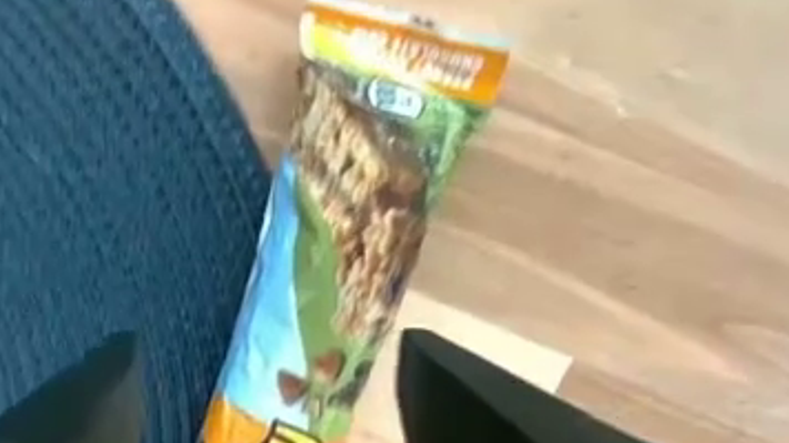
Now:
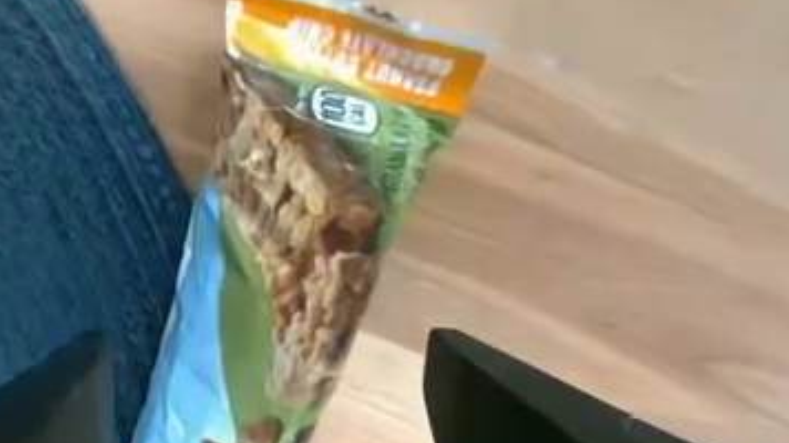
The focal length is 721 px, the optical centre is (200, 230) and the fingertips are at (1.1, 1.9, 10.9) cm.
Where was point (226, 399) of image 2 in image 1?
[298, 334]
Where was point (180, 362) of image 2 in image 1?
[260, 306]
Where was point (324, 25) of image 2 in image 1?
[380, 32]
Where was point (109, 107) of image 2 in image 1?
[207, 103]
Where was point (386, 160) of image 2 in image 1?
[429, 138]
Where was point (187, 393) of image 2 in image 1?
[265, 331]
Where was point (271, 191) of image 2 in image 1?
[336, 160]
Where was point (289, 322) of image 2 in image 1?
[350, 267]
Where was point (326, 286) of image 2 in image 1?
[381, 237]
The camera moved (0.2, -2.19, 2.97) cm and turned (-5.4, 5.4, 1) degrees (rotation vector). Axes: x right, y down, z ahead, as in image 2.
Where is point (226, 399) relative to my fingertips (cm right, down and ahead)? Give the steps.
Same point in image 1: (298, 334)
Lens distortion: small
Without the rotation = (298, 334) rotated by (5.4, -5.4, -1) degrees = (230, 264)
Shift in y = 264 - 399 = -135 px
Pixels from centre = 264 - 230 = 34 px
Depth = (focal length * move down - pixels from centre * move ahead) / shift = (721 * (-2.19) - 34 * 2.97) / (-135) = (-1578.99 - 100.98) / (-135) = -1679.97 / (-135) = 12.4 cm
Right of the camera = (x - centre x) * depth / focal length = (226 - 200) * 12.4 / 721 = 0.4 cm
Down from the camera = (y - centre y) * depth / focal length = (399 - 230) * 12.4 / 721 = 2.9 cm
Offset = (right, down, depth) - fingertips = (0.4, 2.9, 12.4) - (1.1, 1.9, 10.9) = (-0.7, 1.0, 1.5) cm
Would closing now pinch that exact spot? maybe
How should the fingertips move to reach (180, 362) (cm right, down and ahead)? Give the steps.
Same point in image 1: (260, 306)
Lens distortion: small
Without the rotation = (260, 306) rotated by (5.4, -5.4, -1) degrees = (192, 237)
Shift in y = 237 - 362 = -125 px
Pixels from centre = 237 - 230 = 7 px
Depth = (focal length * move down - pixels from centre * move ahead) / shift = (721 * (-2.19) - 7 * 2.97) / (-125) = (-1578.99 - 20.79) / (-125) = -1599.78 / (-125) = 12.8 cm
Right of the camera = (x - centre x) * depth / focal length = (180 - 200) * 12.8 / 721 = -0.4 cm
Down from the camera = (y - centre y) * depth / focal length = (362 - 230) * 12.8 / 721 = 2.3 cm
Offset = (right, down, depth) - fingertips = (-0.4, 2.3, 12.8) - (1.1, 1.9, 10.9) = (-1.5, 0.4, 1.9) cm
Would closing now pinch that exact spot? no
